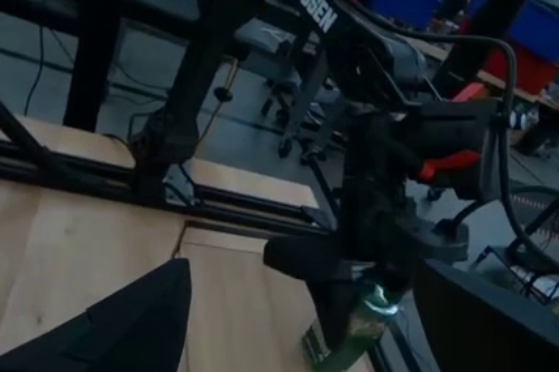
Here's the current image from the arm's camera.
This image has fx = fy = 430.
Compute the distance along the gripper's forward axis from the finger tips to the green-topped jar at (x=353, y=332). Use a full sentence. Along where the gripper points, the separation between its tips and the green-topped jar at (x=353, y=332) is 227 millimeters.
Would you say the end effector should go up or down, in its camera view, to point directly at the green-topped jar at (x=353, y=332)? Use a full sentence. In the wrist camera image, pointing straight at the green-topped jar at (x=353, y=332) requires the gripper to move down.
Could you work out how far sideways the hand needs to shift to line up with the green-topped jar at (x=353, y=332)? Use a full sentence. The left/right displacement of the green-topped jar at (x=353, y=332) relative to the tool tip is 72 millimeters to the right.
